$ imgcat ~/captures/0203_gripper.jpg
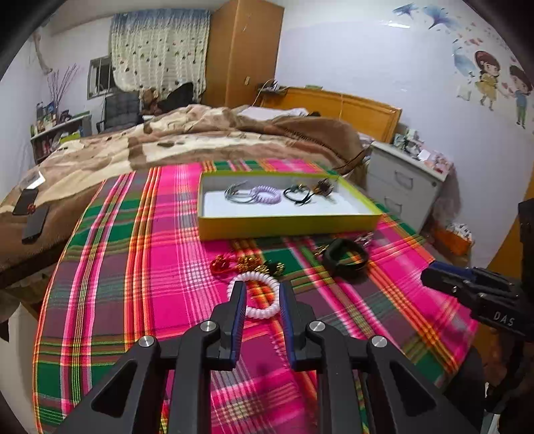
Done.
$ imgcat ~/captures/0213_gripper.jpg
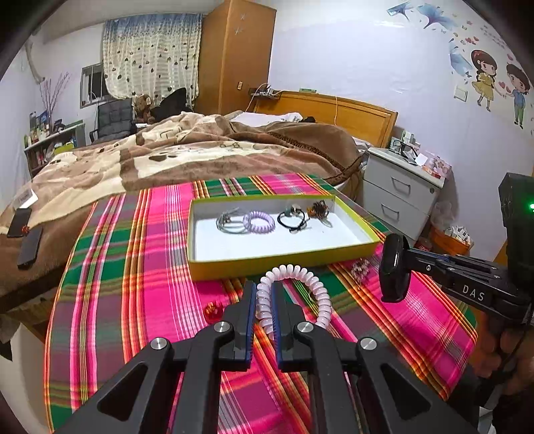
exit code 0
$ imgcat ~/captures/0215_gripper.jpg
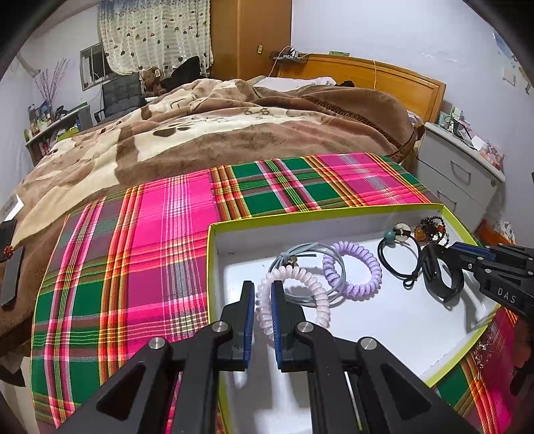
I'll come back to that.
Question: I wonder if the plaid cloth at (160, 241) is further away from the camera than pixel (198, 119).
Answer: No

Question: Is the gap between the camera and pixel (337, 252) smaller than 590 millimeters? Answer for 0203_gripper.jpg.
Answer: Yes

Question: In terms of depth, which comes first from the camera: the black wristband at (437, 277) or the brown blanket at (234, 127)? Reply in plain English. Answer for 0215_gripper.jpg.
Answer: The closer one is the black wristband.

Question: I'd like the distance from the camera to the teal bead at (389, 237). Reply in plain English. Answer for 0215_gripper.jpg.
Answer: 178 millimeters.

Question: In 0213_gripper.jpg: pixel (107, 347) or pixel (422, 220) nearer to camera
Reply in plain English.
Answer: Pixel (107, 347) is closer to the camera.

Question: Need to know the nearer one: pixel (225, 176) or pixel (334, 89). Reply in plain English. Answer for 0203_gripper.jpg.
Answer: pixel (225, 176)

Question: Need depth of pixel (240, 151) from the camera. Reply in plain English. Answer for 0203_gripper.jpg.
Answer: Roughly 765 millimeters from the viewpoint.

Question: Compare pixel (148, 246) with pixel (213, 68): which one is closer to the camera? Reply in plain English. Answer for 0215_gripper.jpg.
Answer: That's pixel (148, 246).

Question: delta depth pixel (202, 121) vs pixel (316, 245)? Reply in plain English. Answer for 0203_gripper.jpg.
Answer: Looks like 876 millimeters.

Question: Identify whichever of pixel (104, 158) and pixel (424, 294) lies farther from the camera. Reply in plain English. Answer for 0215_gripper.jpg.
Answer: Farther: pixel (104, 158)

